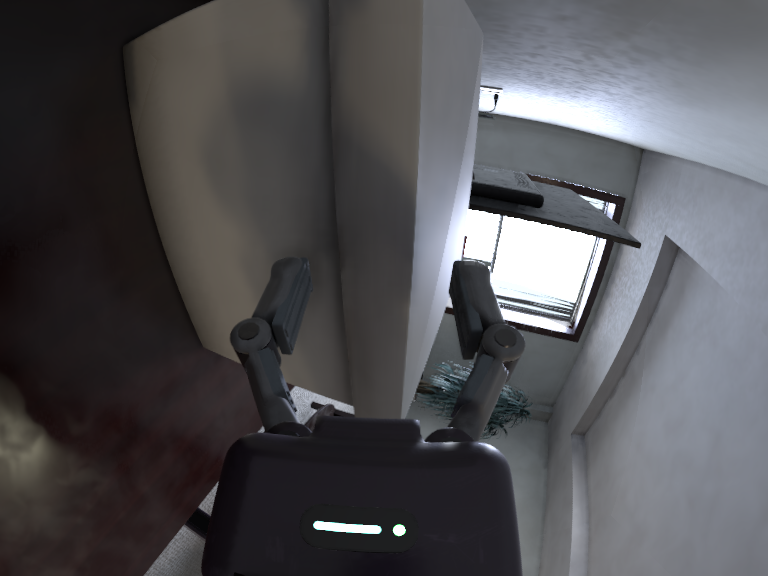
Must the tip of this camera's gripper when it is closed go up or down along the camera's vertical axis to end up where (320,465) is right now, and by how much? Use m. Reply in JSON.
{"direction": "down", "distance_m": 0.032}

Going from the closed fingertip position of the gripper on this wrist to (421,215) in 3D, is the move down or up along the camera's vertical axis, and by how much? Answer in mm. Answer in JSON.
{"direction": "up", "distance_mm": 25}

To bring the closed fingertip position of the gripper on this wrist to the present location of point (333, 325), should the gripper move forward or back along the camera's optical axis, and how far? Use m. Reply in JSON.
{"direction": "forward", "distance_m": 0.042}

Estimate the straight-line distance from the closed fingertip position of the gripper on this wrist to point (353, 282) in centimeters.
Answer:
1.9

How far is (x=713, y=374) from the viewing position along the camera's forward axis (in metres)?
1.43

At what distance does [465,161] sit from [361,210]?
5.47 inches

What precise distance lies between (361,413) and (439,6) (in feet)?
0.67

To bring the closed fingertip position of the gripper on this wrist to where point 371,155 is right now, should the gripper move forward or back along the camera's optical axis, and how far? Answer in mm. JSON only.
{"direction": "back", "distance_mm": 17}

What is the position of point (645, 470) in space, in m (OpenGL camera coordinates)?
(2.151, -1.501, -1.881)

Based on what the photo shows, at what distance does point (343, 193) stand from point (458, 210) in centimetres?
13.8

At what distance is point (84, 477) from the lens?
128 millimetres

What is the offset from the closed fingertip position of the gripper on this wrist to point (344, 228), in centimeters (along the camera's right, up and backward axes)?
(-1.3, 2.1, -0.2)

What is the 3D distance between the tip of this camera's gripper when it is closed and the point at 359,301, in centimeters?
2.3

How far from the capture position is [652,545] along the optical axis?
4.356ft

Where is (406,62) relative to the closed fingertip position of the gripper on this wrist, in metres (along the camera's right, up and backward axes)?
(0.008, 0.064, 0.038)

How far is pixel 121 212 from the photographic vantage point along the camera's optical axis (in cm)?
14.7

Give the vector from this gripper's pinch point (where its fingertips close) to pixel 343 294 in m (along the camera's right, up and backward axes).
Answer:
(-0.016, -0.004, -0.021)

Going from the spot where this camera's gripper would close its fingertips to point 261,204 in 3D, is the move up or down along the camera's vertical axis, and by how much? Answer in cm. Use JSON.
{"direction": "up", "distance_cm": 3.5}

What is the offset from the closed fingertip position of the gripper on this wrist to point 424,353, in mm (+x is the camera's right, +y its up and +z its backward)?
(28, -43, -93)

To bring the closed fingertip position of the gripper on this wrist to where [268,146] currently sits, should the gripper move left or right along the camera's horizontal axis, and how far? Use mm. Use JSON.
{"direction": "left", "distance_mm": 44}
